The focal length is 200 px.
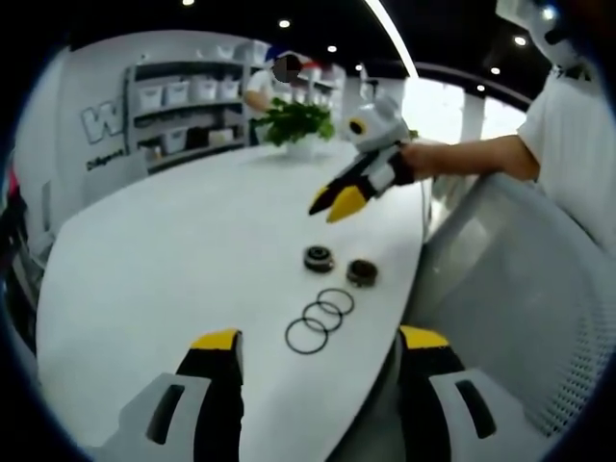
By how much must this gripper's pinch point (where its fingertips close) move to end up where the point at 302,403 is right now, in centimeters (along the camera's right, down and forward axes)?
(-1.4, 8.5, 1.8)

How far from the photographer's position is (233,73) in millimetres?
1949

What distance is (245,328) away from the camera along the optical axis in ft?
0.65

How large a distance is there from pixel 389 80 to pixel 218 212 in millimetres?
5397

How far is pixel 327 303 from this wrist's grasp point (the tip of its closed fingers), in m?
0.12

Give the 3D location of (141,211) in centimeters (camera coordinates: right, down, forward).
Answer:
(-51.1, -7.6, 43.8)

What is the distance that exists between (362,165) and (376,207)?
218 millimetres

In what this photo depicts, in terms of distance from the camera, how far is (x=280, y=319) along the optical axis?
8.35 inches

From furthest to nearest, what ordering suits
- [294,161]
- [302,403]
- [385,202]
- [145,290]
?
[294,161] → [385,202] → [145,290] → [302,403]

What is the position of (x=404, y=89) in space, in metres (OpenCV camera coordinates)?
(2.148, -3.516, 3.621)

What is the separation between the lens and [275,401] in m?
0.13

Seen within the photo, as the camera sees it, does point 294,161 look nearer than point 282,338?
No

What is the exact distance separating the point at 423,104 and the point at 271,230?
203.06 inches

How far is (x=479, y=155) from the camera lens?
220mm

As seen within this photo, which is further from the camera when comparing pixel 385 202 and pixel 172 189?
pixel 172 189

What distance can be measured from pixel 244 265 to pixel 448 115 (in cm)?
524.1

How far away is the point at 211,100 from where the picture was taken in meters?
1.65

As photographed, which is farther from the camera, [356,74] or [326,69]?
[356,74]

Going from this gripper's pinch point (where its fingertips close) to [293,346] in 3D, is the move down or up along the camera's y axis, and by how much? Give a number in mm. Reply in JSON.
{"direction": "down", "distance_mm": 51}

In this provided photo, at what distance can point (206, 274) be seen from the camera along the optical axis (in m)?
0.26

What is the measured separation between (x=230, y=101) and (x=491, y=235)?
2.55m

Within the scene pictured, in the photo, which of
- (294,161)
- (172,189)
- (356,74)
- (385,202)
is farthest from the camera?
(356,74)

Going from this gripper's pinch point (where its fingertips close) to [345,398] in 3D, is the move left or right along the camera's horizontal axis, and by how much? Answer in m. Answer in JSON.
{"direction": "right", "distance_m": 0.023}

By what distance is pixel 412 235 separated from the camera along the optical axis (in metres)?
0.38

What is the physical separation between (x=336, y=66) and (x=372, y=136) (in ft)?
15.21

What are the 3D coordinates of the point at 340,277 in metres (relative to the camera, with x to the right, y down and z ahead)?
(0.034, 0.055, 0.272)

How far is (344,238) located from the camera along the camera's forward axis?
1.166ft
